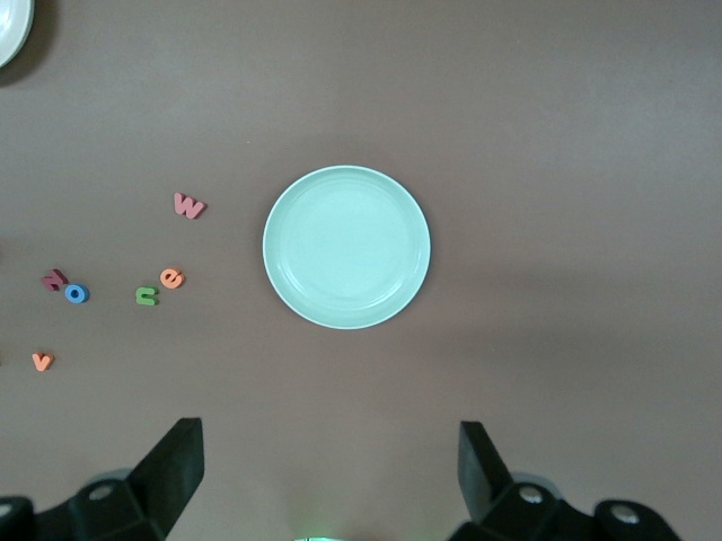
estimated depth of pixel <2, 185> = 0.531 m
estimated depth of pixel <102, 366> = 0.588 m
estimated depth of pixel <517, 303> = 0.557 m
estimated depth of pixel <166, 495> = 0.122 m
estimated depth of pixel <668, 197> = 0.523 m
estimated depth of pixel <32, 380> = 0.595 m
